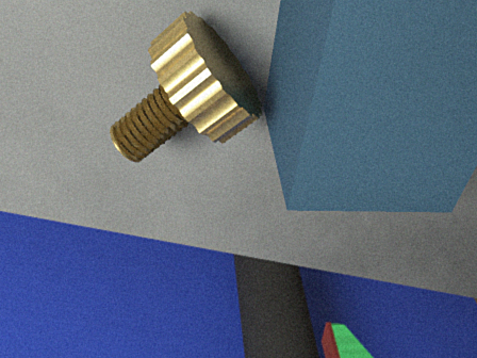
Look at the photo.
the bolt at (192,87) left/right of gripper ... right
fingertip-to-block at (398,67) distance ... 10.3 centimetres
